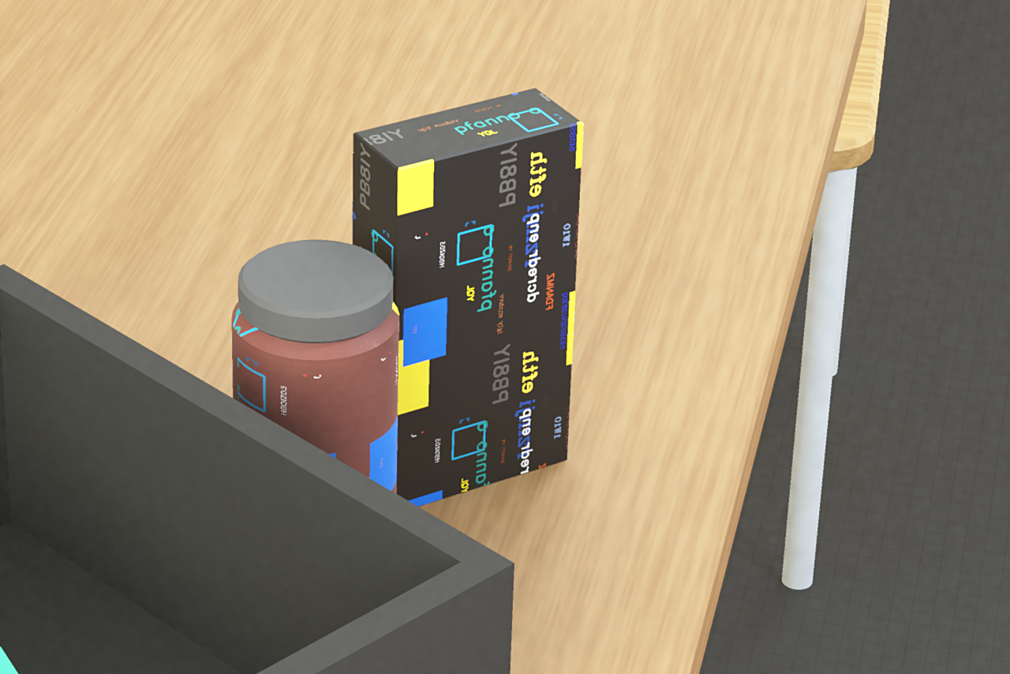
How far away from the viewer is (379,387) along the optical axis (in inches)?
52.83

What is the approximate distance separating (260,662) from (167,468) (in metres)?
0.09

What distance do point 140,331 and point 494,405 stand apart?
0.21 m

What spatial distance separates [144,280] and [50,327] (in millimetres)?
268

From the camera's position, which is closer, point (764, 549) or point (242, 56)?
point (242, 56)

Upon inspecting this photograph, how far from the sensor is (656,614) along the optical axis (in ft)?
4.51

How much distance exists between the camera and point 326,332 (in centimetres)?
131.7

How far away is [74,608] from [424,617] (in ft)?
0.81

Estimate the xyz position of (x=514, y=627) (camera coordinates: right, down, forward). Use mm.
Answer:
(4, 121, 1363)

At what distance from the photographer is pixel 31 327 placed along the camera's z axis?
1.35 meters

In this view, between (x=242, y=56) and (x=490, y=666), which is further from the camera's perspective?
(x=242, y=56)

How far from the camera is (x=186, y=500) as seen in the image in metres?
1.31

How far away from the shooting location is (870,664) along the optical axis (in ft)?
9.51

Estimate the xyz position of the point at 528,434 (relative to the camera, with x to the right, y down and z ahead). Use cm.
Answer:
(1.0, 4.3, 145.3)

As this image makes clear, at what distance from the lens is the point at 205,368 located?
153.3cm

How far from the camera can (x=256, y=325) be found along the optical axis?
1326 millimetres

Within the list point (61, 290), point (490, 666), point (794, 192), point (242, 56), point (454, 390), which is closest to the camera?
point (490, 666)
